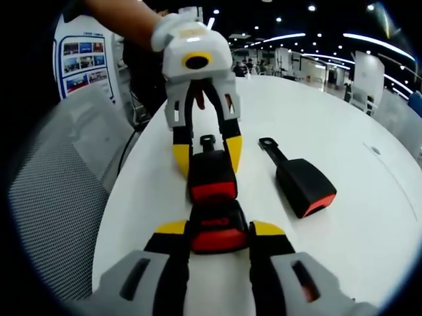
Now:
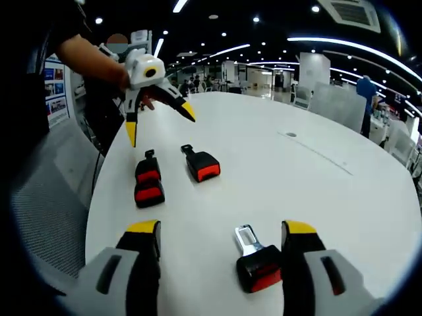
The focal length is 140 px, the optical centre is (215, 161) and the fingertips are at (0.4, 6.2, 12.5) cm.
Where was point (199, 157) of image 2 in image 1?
[306, 173]
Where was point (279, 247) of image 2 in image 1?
out of view
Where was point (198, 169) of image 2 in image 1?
[314, 200]
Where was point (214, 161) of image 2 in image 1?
[331, 188]
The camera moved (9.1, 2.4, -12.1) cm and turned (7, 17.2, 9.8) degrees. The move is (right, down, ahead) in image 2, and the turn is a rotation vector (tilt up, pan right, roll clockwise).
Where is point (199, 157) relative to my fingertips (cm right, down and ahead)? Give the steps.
Same point in image 1: (306, 173)
Lens distortion: too large to triangulate
Depth ≈ 27.8 cm
Right of the camera ≈ -3.3 cm
Down from the camera ≈ -1.0 cm
From the fingertips = (right, down, depth) - fingertips = (-3.3, -1.0, 27.8) - (0.4, 6.2, 12.5) = (-3.7, -7.2, 15.3) cm
Would closing now pinch that exact spot? no
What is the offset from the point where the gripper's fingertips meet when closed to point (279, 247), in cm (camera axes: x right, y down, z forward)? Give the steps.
Same point in image 1: out of view, so can't triangulate
Depth ≈ 14.2 cm
Right of the camera ≈ 8.2 cm
Down from the camera ≈ 11.2 cm
From the fingertips = (right, down, depth) - fingertips = (8.2, 11.2, 14.2) - (0.4, 6.2, 12.5) = (7.8, 5.0, 1.7) cm
Would closing now pinch that exact spot? no
